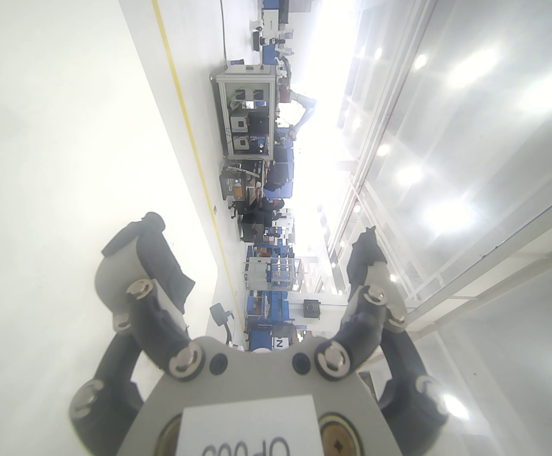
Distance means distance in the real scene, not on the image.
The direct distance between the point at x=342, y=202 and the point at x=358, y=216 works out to 0.78 meters.
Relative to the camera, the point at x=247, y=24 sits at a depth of 4.35 meters.
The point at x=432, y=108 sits 3.87 meters from the camera.
